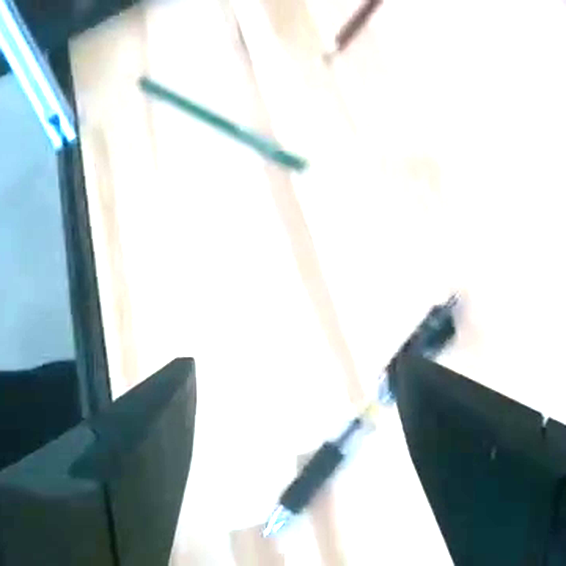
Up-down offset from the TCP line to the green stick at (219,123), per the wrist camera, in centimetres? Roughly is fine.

Around 4 centimetres up, I think.

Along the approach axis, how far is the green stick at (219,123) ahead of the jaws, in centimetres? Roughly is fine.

Around 27 centimetres to go.

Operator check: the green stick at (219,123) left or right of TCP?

Left, I think.

